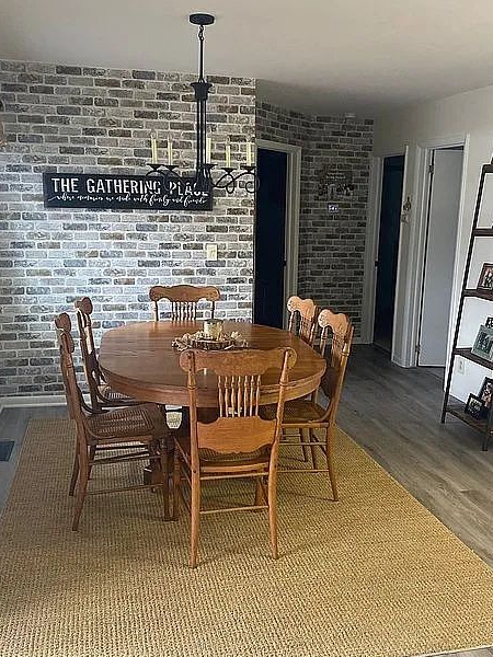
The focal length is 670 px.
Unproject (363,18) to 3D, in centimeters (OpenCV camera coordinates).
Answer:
(55, -146, 317)

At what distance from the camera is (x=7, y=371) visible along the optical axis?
494cm

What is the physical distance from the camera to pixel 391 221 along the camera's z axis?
276 inches

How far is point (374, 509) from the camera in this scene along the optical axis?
135 inches

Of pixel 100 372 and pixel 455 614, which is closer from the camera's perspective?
pixel 455 614

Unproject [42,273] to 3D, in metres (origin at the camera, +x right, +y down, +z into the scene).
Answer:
(-1.47, -0.40, 4.87)

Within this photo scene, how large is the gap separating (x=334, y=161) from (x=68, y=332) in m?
4.49

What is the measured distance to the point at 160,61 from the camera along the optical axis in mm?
4442

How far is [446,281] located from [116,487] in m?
3.92

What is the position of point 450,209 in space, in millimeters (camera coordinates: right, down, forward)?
(1855, -1079, 6115)

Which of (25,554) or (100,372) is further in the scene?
(100,372)

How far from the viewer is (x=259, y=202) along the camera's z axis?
6.47 m

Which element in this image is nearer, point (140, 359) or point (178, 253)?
point (140, 359)

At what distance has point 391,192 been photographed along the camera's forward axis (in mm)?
6982

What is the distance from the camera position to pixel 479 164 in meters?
5.07

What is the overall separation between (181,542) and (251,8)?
8.02ft

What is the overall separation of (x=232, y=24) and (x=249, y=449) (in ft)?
6.89

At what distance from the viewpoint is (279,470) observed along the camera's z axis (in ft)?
12.0

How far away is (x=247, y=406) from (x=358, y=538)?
910mm

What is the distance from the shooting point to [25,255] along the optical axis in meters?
4.83

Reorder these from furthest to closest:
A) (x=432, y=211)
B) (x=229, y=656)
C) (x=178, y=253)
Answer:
1. (x=432, y=211)
2. (x=178, y=253)
3. (x=229, y=656)

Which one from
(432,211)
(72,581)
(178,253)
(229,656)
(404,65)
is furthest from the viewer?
(432,211)

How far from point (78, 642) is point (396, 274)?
5.25 meters
